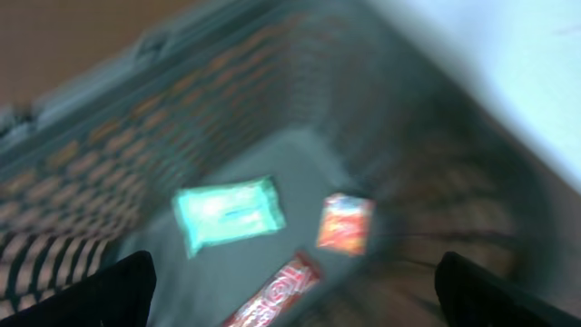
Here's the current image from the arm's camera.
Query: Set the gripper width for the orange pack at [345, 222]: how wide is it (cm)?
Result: 6.8 cm
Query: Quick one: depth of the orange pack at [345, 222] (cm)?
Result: 41.1 cm
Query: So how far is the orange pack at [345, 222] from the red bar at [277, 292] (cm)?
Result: 13.1 cm
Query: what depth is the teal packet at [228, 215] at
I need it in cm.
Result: 41.6 cm
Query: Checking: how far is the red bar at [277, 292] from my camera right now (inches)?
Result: 15.5 in
